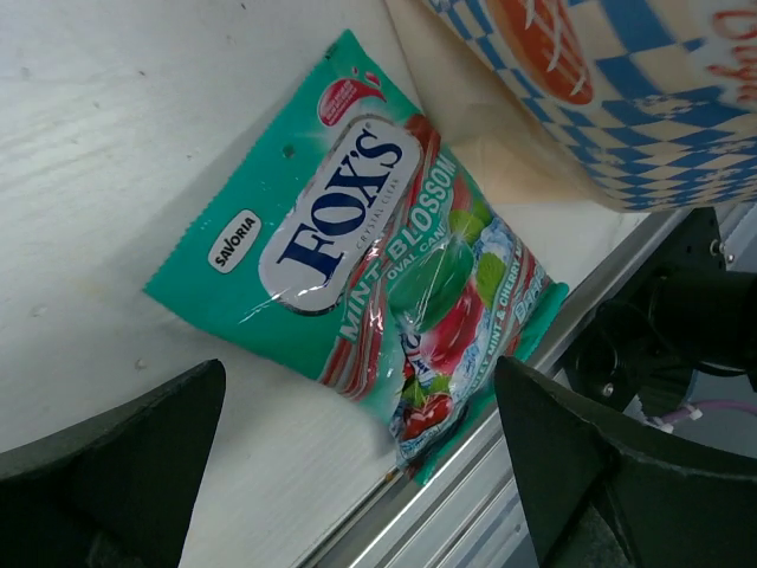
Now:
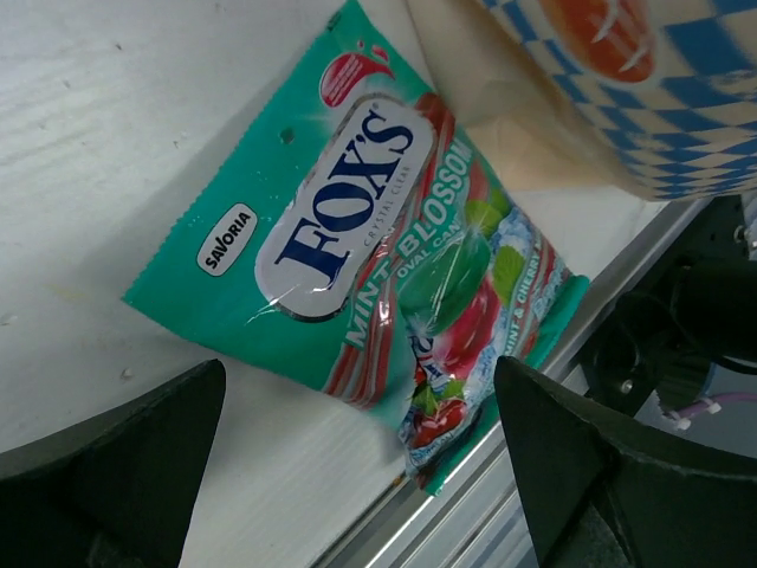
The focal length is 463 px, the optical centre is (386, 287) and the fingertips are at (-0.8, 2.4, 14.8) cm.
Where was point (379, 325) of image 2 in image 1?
[371, 322]
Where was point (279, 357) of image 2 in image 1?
[280, 347]
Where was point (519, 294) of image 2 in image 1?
[501, 297]
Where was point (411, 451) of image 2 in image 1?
[400, 443]
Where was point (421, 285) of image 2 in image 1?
[409, 287]
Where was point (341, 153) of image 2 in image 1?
[336, 167]
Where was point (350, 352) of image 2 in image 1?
[344, 345]
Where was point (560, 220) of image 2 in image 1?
[541, 232]
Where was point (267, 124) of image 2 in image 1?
[271, 141]
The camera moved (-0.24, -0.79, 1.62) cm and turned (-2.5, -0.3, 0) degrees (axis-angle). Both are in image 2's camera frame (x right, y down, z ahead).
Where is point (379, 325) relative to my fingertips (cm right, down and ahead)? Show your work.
Match in image 1: (371, 322)
Lens distortion: small
With the camera's turn undone = (371, 322) rotated by (2.5, 0.3, 0) degrees = (373, 302)
Shift in y = 302 − 325 = -23 px
Pixels from centre = 302 − 287 = 15 px
Depth = (focal length × move down − pixels from centre × move ahead) ÷ shift = (463 × (-0.79) − 15 × 1.62) ÷ (-23) = (-365.77 − 24.3) ÷ (-23) = -390.07 ÷ (-23) = 17.0 cm
Right of the camera = (x − centre x) × depth ÷ focal length = (379 − 386) × 17.0 ÷ 463 = -0.3 cm
Down from the camera = (y − centre y) × depth ÷ focal length = (325 − 287) × 17.0 ÷ 463 = 1.4 cm
Offset = (right, down, depth) − fingertips = (-0.3, 1.4, 17.0) − (-0.8, 2.4, 14.8) = (0.5, -1.0, 2.2) cm
Would the fingertips close on that exact spot? no
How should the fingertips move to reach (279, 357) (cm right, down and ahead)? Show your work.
Match in image 1: (280, 347)
Lens distortion: small
With the camera's turn undone = (280, 347) rotated by (2.5, 0.3, 0) degrees = (283, 327)
Shift in y = 327 − 357 = -30 px
Pixels from centre = 327 − 287 = 40 px
Depth = (focal length × move down − pixels from centre × move ahead) ÷ shift = (463 × (-0.79) − 40 × 1.62) ÷ (-30) = (-365.77 − 64.8) ÷ (-30) = -430.57 ÷ (-30) = 14.4 cm
Right of the camera = (x − centre x) × depth ÷ focal length = (279 − 386) × 14.4 ÷ 463 = -3.3 cm
Down from the camera = (y − centre y) × depth ÷ focal length = (357 − 287) × 14.4 ÷ 463 = 2.2 cm
Offset = (right, down, depth) − fingertips = (-3.3, 2.2, 14.4) − (-0.8, 2.4, 14.8) = (-2.5, -0.2, -0.4) cm
Would the fingertips close on that exact spot? maybe
